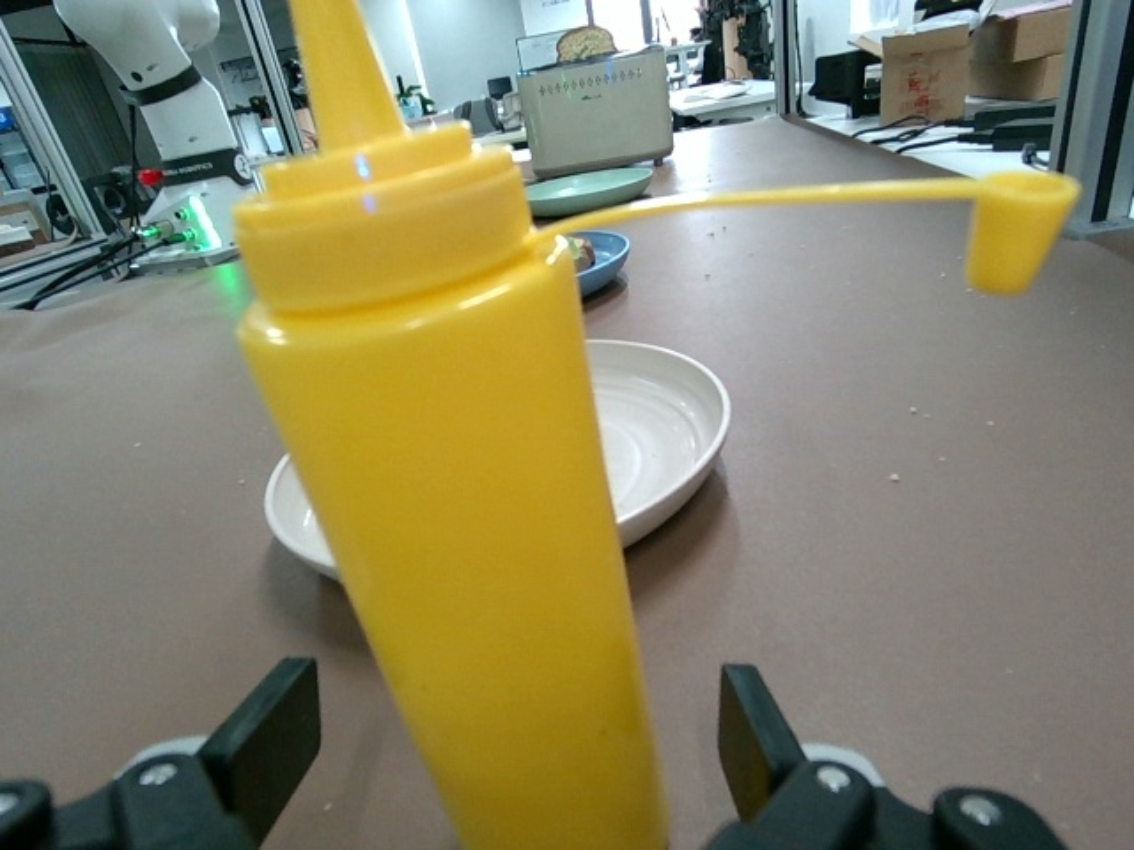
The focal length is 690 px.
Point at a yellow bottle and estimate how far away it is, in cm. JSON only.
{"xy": [411, 332], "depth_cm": 7.6}
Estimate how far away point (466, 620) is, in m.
0.095
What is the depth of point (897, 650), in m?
0.189
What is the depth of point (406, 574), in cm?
9.1
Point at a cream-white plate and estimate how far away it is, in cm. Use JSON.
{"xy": [663, 406], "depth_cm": 32.1}
